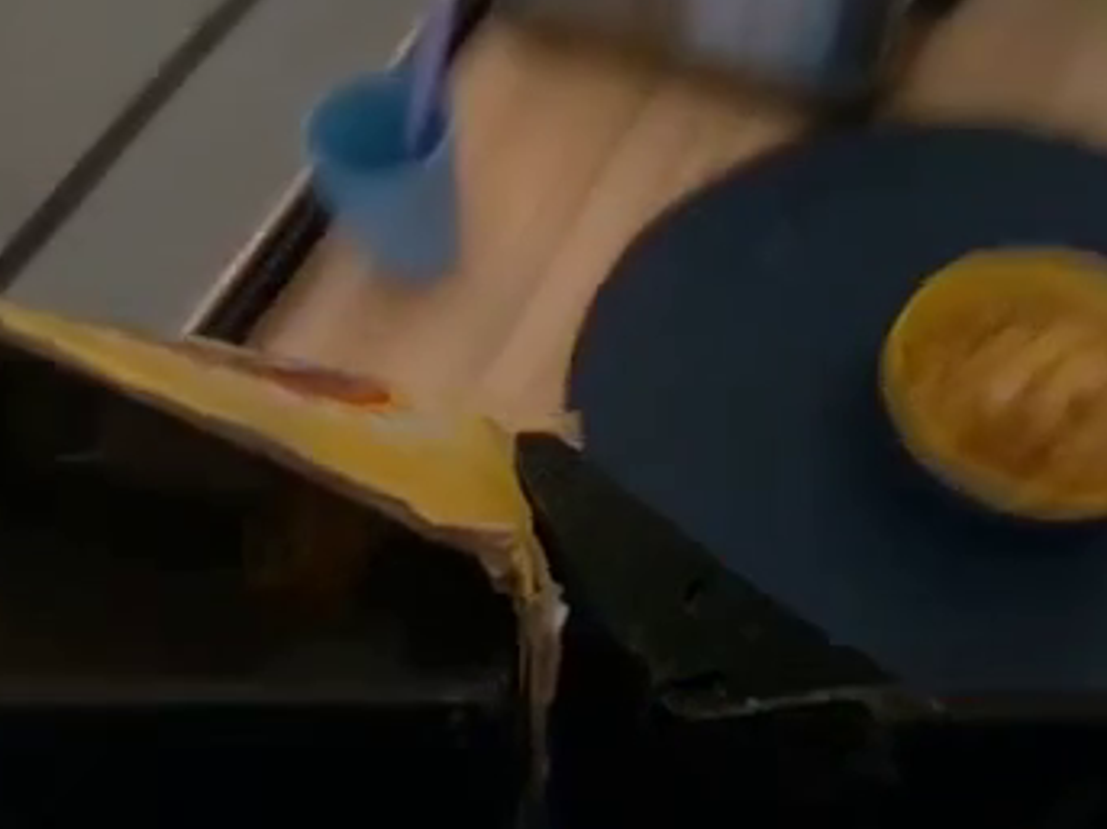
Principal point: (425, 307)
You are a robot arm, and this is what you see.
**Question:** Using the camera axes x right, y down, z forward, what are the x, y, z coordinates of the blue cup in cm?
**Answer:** [-3.5, -9.0, 55.4]

